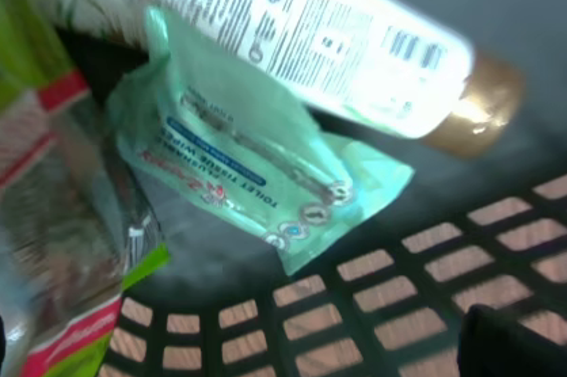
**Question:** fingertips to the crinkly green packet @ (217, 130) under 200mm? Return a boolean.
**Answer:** true

